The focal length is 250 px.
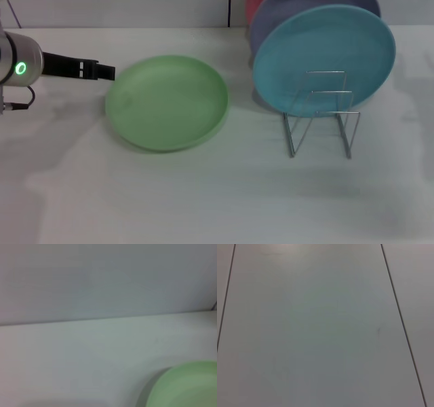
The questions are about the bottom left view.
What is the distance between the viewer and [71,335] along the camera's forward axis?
1.327ft

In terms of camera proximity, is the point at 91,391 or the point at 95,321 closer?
the point at 91,391

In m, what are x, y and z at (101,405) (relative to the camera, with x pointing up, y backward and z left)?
(-0.105, -0.330, 0.009)

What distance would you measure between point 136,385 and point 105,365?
2.07 inches

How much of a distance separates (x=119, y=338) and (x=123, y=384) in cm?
8.3

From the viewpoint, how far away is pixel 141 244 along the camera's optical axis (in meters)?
0.339

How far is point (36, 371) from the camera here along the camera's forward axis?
1.160ft

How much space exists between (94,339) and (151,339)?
3.73 inches

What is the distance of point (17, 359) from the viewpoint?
0.362m

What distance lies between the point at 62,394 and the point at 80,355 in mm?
67

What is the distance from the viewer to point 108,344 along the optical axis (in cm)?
40.1

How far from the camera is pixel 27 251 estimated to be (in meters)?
0.316

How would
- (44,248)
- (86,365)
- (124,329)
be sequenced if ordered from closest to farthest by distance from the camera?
(44,248), (86,365), (124,329)

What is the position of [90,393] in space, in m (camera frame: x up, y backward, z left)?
(-0.092, -0.340, 0.025)

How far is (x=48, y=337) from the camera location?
0.396m

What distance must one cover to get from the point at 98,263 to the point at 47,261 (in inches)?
2.71

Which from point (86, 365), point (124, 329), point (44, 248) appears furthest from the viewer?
point (124, 329)

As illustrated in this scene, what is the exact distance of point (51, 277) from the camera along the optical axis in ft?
1.156

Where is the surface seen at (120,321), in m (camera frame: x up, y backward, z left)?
(0.008, -0.439, -0.021)

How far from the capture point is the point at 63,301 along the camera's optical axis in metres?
0.390

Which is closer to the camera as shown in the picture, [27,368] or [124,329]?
[27,368]

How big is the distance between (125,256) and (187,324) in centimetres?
18.2

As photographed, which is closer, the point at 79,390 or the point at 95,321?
the point at 79,390
